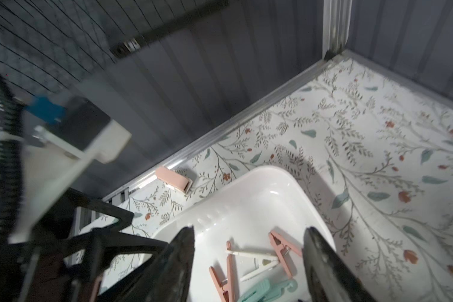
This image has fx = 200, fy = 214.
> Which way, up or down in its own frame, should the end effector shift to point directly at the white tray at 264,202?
down
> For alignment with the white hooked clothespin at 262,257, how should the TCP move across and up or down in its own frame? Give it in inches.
right: 0.6 and down: 7.8
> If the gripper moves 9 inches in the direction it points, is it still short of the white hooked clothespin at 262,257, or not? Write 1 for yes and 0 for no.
0
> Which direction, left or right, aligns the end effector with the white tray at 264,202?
right
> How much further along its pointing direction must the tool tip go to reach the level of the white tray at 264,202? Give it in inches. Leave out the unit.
7.1
